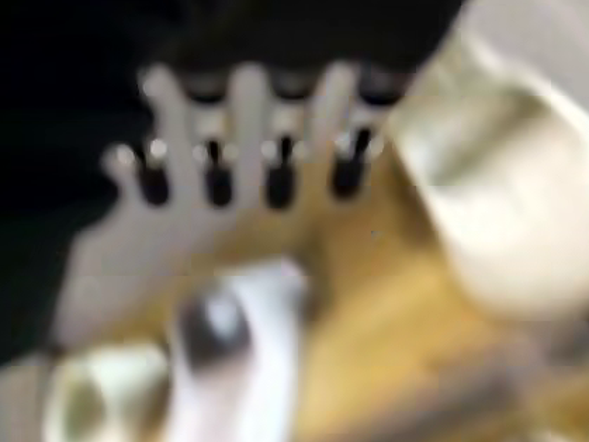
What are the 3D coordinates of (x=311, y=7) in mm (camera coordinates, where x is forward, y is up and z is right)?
(76, 34, 2)

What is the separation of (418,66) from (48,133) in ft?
0.23

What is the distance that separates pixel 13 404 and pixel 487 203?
0.678ft

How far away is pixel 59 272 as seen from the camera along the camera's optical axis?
0.07 metres

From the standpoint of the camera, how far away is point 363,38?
3.32 inches

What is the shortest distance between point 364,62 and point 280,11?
0.073 ft

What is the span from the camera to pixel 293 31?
0.263ft

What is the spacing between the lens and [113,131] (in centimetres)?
6.1

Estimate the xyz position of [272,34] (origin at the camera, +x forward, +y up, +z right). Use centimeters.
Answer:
(8.0, 3.1, -0.4)

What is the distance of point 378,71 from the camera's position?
9.5 centimetres

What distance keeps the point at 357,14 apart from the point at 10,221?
6.2 cm

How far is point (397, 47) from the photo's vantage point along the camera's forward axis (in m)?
0.09

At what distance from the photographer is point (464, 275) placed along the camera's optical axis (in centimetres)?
22.5

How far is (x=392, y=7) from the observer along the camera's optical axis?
0.08 meters

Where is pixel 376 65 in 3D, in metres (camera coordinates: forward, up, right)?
(0.091, 0.029, 0.015)

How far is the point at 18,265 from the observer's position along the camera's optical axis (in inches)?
2.42
